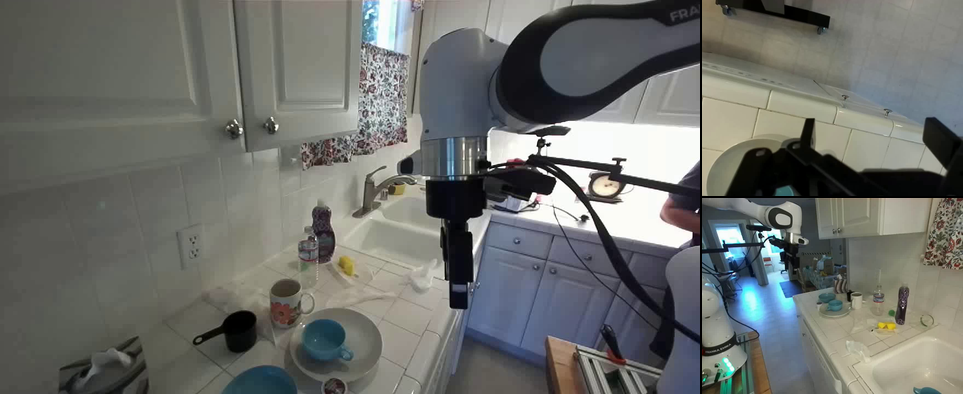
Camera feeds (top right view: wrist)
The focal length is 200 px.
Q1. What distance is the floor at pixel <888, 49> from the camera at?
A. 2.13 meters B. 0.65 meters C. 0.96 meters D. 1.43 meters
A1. D

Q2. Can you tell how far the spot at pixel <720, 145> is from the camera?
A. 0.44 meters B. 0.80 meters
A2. A

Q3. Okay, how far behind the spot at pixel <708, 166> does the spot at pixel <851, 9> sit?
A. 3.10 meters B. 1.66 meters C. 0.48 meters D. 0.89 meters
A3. D

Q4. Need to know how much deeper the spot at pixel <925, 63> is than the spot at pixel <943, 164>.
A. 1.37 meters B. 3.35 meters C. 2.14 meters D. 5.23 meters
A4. A

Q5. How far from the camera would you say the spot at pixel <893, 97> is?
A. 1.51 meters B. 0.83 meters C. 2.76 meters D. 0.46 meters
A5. A

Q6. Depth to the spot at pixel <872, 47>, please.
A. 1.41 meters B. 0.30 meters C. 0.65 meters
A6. A

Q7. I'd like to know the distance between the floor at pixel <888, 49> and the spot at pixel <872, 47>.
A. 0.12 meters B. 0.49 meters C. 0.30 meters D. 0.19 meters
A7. A

